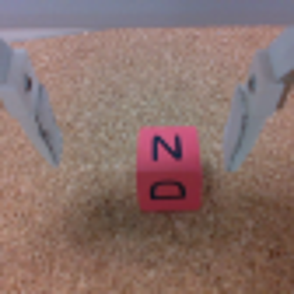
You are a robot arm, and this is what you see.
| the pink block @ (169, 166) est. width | 3 centimetres. |
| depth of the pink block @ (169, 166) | 20 centimetres. |
